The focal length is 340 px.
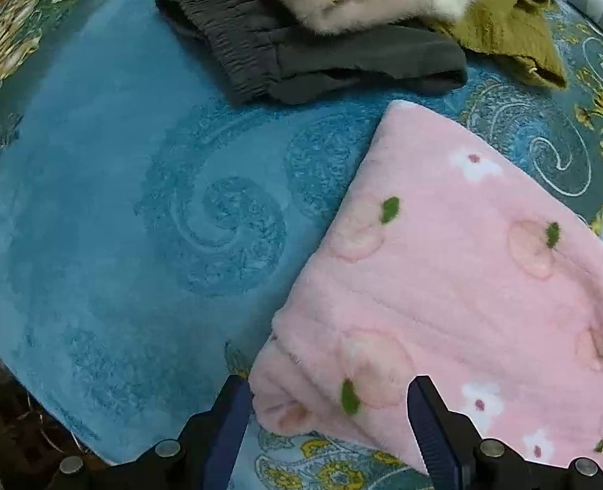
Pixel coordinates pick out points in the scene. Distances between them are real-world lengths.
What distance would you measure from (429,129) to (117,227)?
0.256m

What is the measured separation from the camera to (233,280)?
0.238 m

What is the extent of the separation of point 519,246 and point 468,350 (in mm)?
83

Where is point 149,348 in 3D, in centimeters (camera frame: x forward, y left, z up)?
(24.2, 12.2, -7.8)

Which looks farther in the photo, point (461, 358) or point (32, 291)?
point (32, 291)

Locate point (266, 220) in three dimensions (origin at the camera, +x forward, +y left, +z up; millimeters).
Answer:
(241, 25, 18)

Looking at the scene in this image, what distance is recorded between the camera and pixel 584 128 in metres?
0.243

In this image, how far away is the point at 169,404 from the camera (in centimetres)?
23.5

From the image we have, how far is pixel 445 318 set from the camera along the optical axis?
192mm

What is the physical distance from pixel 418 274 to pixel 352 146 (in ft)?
0.351

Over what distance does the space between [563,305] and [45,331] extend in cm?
46.0

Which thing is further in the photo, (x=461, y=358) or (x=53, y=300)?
(x=53, y=300)

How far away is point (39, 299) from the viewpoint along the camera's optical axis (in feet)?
0.868

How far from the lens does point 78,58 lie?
0.306 meters

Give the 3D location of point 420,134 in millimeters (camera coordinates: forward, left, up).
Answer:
(220, -81, 80)

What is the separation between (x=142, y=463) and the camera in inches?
2.49

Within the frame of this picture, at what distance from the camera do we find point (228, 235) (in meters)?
0.243

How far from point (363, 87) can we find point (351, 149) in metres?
0.058

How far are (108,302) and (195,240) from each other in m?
0.098

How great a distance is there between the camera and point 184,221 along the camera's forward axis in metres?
0.250
